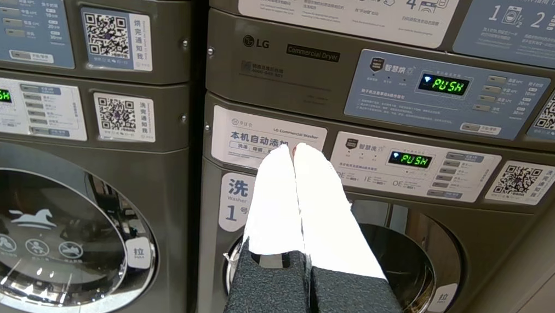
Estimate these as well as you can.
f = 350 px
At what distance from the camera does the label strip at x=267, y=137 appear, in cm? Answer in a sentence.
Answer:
In camera coordinates, the label strip at x=267, y=137 has a depth of 61.6 centimeters.
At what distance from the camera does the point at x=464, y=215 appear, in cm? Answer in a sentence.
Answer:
In camera coordinates, the point at x=464, y=215 has a depth of 69.9 centimeters.
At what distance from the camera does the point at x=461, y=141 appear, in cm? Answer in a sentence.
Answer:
In camera coordinates, the point at x=461, y=141 has a depth of 60.0 centimeters.
